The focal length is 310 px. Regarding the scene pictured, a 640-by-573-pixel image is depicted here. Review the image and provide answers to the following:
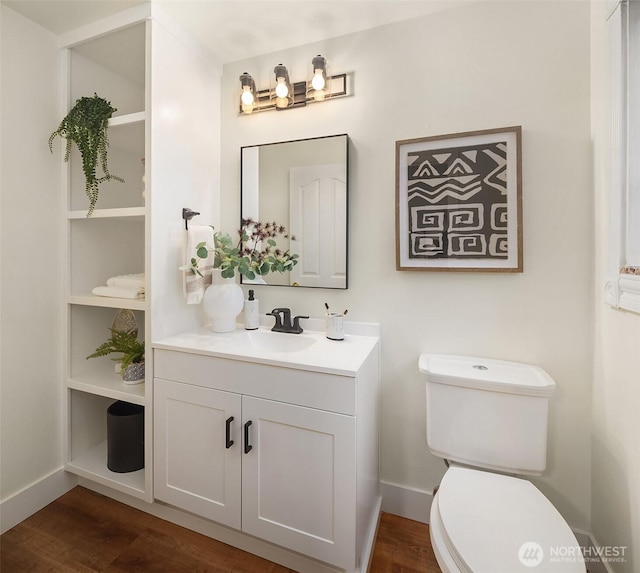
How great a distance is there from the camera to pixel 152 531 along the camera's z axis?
1439mm

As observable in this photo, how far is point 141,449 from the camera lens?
5.32 feet

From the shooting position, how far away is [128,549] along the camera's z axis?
134 cm

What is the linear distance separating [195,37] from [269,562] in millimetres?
2524

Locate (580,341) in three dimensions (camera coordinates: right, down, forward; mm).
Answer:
(1073, 227, 1285)

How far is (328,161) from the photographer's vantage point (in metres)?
1.60

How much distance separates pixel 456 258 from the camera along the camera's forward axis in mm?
1414

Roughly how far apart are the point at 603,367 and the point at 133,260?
245cm

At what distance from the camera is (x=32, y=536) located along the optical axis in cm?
140

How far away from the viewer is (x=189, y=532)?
1436mm

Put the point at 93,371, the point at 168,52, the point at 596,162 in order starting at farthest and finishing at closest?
the point at 93,371, the point at 168,52, the point at 596,162

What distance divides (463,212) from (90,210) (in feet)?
5.85

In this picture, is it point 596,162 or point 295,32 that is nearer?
point 596,162

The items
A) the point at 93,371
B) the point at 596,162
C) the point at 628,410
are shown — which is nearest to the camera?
the point at 628,410

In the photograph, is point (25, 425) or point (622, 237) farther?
point (25, 425)

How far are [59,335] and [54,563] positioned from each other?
99 centimetres

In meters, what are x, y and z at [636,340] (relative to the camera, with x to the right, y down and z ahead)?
(0.99, 0.17, 0.97)

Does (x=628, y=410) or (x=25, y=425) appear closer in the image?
(x=628, y=410)

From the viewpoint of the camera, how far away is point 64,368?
1655 mm

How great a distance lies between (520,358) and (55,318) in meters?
2.27

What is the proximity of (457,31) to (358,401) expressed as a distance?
1.67 metres

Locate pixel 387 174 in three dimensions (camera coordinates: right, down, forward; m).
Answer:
(0.33, -0.55, 1.53)

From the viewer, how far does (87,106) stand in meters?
1.52
